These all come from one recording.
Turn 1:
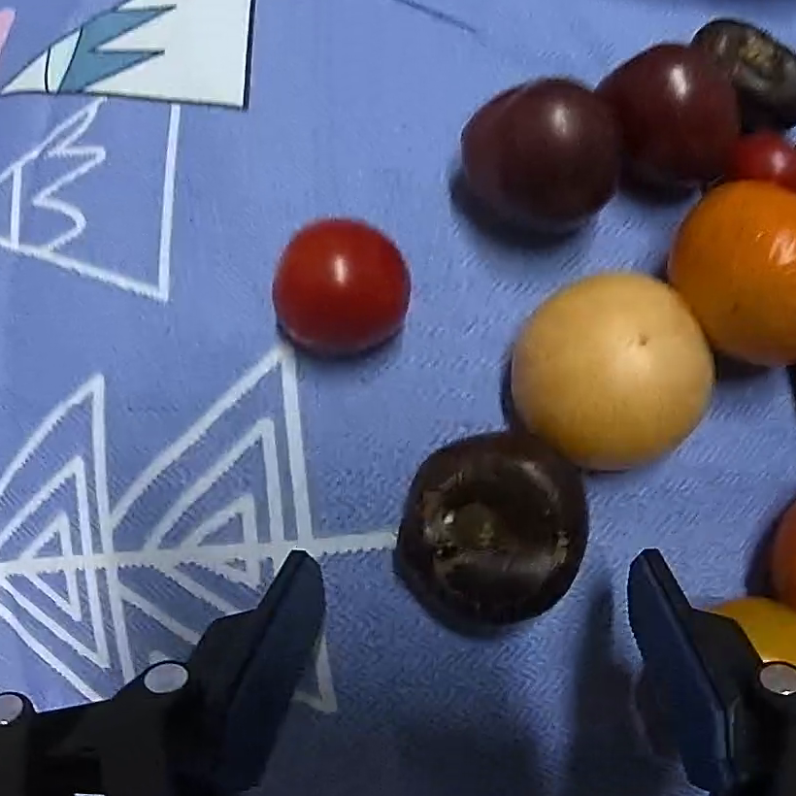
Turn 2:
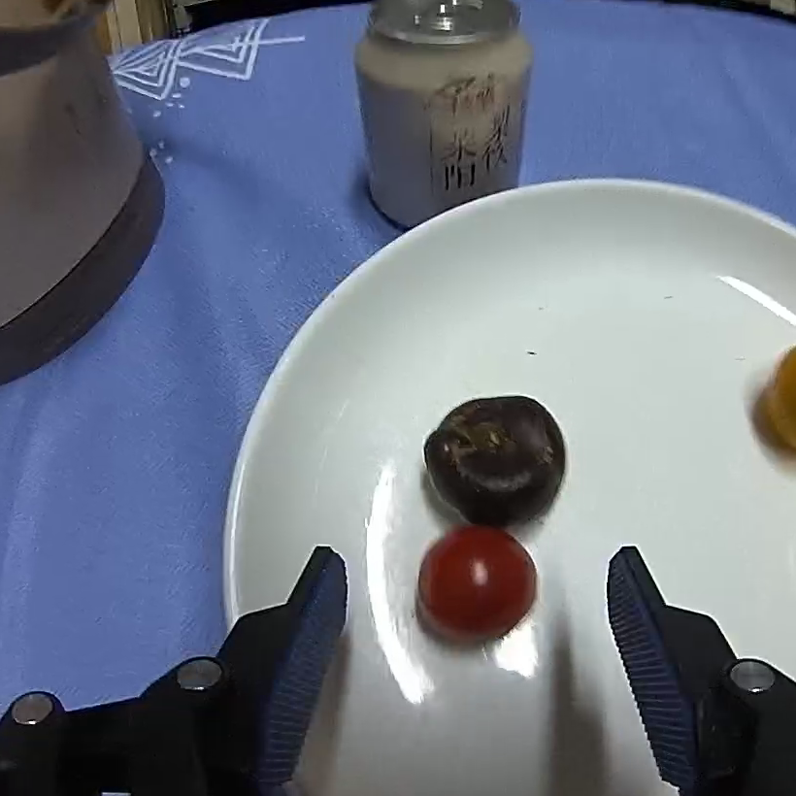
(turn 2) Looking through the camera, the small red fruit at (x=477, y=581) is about 142 millimeters away.
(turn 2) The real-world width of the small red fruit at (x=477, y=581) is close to 30 millimeters.
